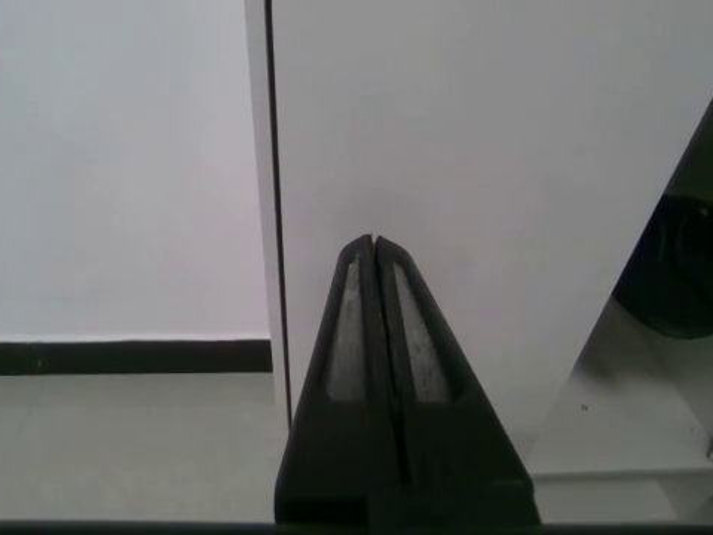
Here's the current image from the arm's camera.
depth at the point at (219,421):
745 mm
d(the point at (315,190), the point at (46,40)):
413 mm
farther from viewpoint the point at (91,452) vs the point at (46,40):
the point at (91,452)
